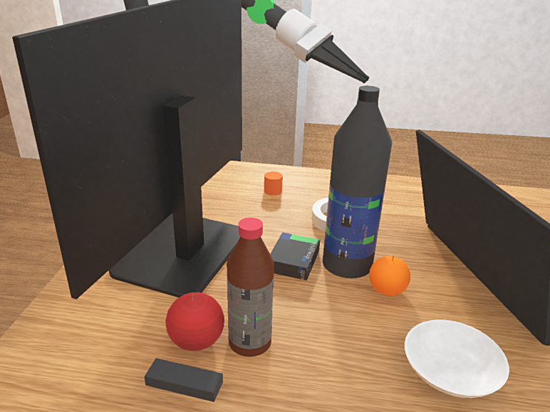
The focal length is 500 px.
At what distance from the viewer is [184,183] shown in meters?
0.779

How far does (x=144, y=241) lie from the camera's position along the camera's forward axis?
896mm

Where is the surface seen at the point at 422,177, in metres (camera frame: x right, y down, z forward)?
(0.272, -0.053, 0.921)

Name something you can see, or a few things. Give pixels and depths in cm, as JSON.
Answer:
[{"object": "monitor", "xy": [138, 138], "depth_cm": 68.3}, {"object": "laptop", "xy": [494, 238], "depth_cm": 73.7}, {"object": "bowl", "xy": [456, 358], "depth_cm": 68.1}, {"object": "bottle", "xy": [357, 188], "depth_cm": 75.1}]

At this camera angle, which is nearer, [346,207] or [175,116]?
[175,116]

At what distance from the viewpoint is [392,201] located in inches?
42.30

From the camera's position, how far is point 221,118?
0.922 metres

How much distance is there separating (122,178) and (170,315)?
194 mm

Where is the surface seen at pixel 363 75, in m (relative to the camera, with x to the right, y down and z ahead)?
(0.180, -0.265, 1.014)

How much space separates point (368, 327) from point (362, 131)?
28.8 cm

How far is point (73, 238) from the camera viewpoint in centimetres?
59.6

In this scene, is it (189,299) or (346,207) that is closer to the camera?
(189,299)

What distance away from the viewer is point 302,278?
827 mm

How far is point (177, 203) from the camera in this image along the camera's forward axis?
0.798 m

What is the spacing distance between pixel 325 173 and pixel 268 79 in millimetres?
1333

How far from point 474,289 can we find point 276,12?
679 millimetres

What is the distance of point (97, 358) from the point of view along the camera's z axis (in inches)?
26.31
